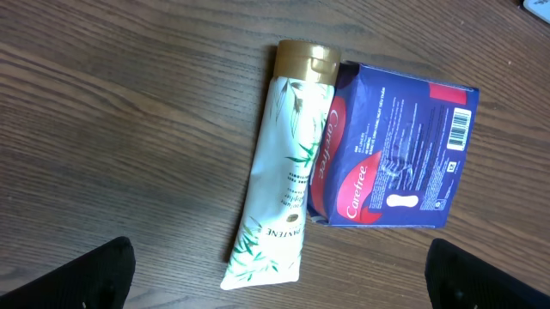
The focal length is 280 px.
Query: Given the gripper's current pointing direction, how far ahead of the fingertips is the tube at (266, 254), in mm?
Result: About 98 millimeters along the axis.
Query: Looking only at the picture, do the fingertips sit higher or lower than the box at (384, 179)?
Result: The fingertips are lower in the picture.
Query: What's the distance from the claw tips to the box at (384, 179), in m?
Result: Distance is 0.143 meters.
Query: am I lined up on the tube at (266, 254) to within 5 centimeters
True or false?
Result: false
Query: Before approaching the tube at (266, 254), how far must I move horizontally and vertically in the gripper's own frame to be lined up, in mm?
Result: Go 7 millimeters left and 101 millimeters down.
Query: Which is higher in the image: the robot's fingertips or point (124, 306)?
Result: The robot's fingertips are higher in the image.
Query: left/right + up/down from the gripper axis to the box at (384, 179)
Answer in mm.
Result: Shift 82 millimeters right and 37 millimeters down.
